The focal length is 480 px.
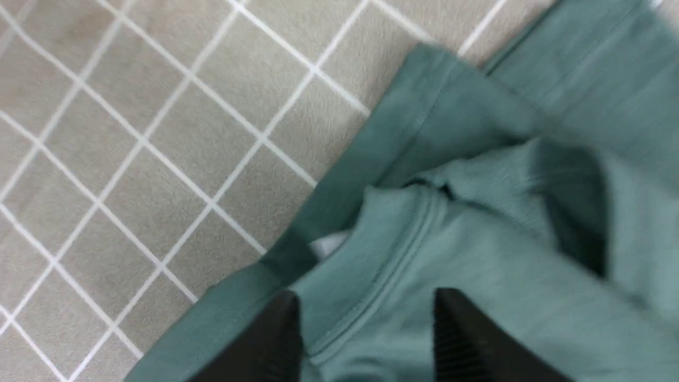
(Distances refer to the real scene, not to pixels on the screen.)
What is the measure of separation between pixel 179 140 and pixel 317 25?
0.095 m

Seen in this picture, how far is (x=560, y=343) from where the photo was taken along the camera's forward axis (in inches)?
7.35

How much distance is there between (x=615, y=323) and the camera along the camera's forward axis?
0.604 ft

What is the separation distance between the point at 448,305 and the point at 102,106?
0.243 meters

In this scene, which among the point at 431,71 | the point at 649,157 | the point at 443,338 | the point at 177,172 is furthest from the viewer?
the point at 177,172

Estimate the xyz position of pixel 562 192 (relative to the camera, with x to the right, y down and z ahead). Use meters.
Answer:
(0.090, -0.003, 0.204)

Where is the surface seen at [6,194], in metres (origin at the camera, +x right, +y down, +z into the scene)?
(-0.204, -0.003, 0.286)

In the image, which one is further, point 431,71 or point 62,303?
point 62,303

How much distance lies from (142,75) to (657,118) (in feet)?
0.815

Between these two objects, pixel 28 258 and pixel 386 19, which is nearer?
pixel 386 19

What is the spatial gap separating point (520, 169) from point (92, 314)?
23.2 centimetres

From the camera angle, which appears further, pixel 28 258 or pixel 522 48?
pixel 28 258

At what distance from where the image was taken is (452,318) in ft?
0.323

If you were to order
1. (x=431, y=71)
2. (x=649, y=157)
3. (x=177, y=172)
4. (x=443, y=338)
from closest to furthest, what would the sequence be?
(x=443, y=338), (x=649, y=157), (x=431, y=71), (x=177, y=172)

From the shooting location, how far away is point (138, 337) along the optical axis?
0.830 feet

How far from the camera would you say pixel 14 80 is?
29.4cm

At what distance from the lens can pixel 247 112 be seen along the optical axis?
24.8 cm

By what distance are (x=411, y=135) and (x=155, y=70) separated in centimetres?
14.6

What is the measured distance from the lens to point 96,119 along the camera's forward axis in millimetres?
271

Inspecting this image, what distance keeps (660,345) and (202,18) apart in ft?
0.843

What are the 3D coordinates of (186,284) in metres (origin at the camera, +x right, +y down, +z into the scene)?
(-0.084, 0.044, 0.249)

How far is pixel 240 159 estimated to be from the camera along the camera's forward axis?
0.811 feet

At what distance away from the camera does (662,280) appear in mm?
178
